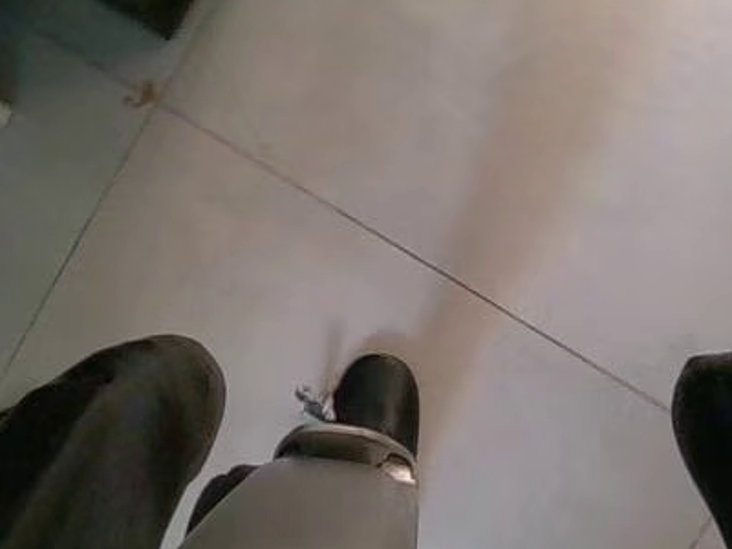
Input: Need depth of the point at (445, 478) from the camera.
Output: About 61.4 cm.
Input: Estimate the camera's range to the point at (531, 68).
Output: About 61.3 cm.
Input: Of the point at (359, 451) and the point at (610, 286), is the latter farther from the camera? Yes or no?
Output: Yes.
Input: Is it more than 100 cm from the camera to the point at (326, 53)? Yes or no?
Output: No.
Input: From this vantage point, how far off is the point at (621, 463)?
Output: About 59.7 cm.
